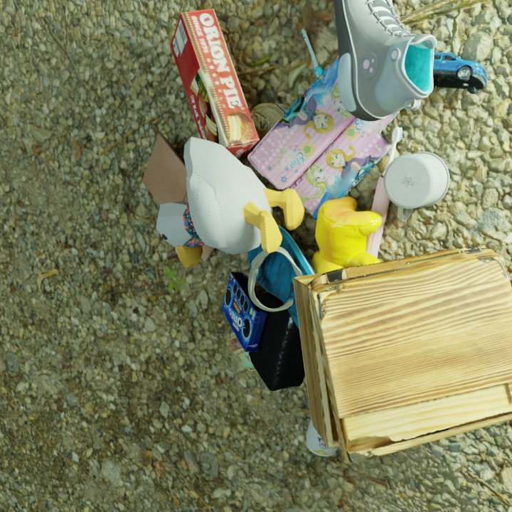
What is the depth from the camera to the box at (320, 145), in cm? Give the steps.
Edges: (395, 114), (307, 211)
Physical span across the view ≈ 20.8 cm
Span in the image = √((395 - 307)² + (211 - 114)²) = 131 px
Focal length ≈ 650 px
Depth = focal length · physical span / span in the image = 650 · 20.8 / 131 = 103.2 cm
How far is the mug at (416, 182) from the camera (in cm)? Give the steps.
Edges: (388, 196), (445, 164)
Physical span across the view ≈ 10.0 cm
Span in the image = √((445 - 388)² + (196 - 164)²) = 65 px
Depth = focal length · physical span / span in the image = 650 · 10.0 / 65 = 100.0 cm
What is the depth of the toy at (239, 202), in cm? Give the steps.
Edges: (184, 147), (302, 221)
Physical span across the view ≈ 22.6 cm
Span in the image = √((302 - 184)² + (221 - 147)²) = 139 px
Depth = focal length · physical span / span in the image = 650 · 22.6 / 139 = 105.7 cm
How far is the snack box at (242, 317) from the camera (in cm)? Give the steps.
Edges: (231, 272), (254, 352)
Physical span across the view ≈ 14.8 cm
Span in the image = √((254 - 231)² + (352 - 272)²) = 83 px
Depth = focal length · physical span / span in the image = 650 · 14.8 / 83 = 115.9 cm
